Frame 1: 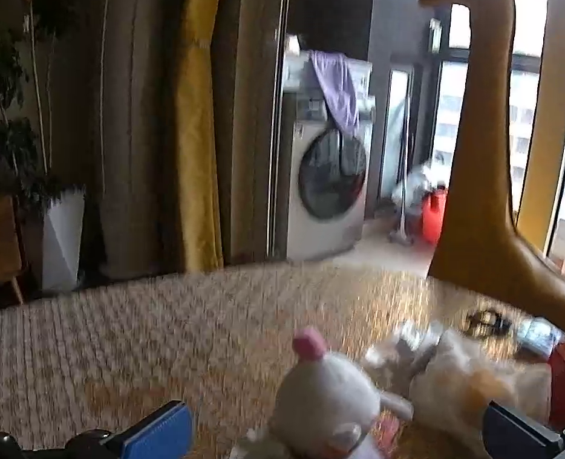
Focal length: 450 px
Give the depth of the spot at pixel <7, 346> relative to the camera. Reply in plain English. Somewhere near 513 mm.
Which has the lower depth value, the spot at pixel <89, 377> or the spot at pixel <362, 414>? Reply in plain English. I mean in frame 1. Should be the spot at pixel <362, 414>.
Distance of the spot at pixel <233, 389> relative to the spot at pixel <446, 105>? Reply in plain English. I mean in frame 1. It's about 2693 mm.
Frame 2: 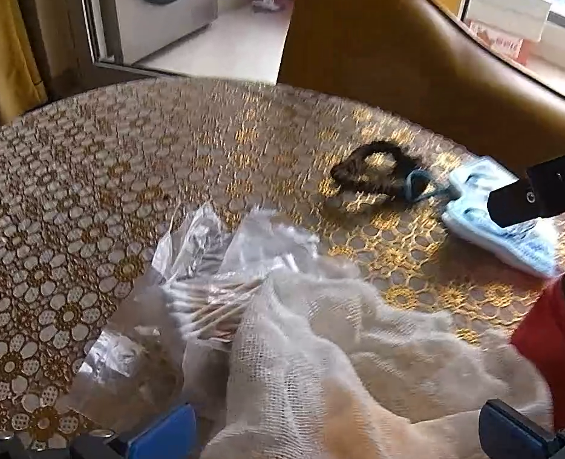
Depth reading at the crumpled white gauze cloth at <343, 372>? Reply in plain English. 168 mm, roughly.
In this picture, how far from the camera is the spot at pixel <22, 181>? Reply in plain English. About 330 mm from the camera.
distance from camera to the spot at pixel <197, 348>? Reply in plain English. Roughly 194 mm.
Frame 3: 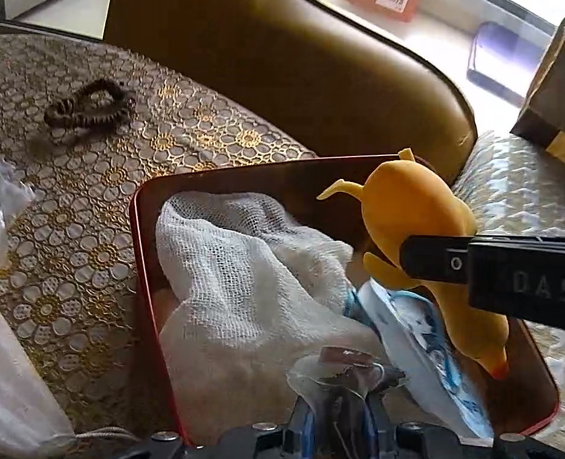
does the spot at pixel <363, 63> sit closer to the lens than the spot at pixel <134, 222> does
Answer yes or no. no
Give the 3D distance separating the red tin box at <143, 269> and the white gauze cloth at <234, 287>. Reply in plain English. It comes to 40 mm.
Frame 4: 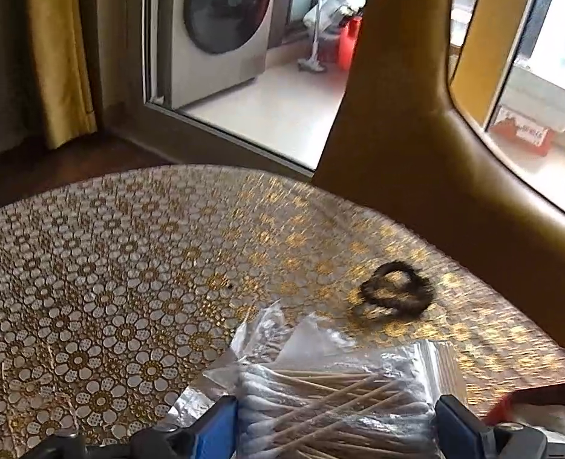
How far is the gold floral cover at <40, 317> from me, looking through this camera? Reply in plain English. The camera is 357 mm from the gold floral cover at <40, 317>.
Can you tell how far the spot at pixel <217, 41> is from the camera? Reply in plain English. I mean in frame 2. The depth is 1756 mm.
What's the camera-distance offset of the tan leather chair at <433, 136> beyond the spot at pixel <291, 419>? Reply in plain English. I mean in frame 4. The tan leather chair at <433, 136> is 541 mm farther back.
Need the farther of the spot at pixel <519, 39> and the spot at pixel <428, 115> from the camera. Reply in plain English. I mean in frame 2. The spot at pixel <519, 39>, by depth.
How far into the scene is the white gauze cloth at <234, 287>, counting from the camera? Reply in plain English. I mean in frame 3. The depth is 186 mm.
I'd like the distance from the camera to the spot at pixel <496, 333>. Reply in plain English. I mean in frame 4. The spot at pixel <496, 333> sits about 383 mm away.
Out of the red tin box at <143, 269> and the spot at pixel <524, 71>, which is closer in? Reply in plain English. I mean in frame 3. The red tin box at <143, 269>, I think.
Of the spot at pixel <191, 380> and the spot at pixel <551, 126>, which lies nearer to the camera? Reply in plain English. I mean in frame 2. The nearer one is the spot at pixel <191, 380>.
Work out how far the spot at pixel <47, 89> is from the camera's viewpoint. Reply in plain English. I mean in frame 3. That's 348 mm.
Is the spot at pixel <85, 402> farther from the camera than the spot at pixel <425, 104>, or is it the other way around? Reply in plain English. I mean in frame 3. I'd go with the spot at pixel <425, 104>.
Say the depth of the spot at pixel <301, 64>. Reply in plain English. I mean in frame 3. 578 mm from the camera.
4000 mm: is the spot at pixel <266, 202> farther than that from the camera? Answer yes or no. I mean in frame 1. no
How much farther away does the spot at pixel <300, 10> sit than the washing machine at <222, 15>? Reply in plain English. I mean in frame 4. Close to 546 mm.
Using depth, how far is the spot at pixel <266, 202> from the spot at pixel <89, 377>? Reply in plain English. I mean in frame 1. Around 1352 mm.
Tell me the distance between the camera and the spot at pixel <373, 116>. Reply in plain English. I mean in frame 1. It's roughly 2253 mm from the lens.
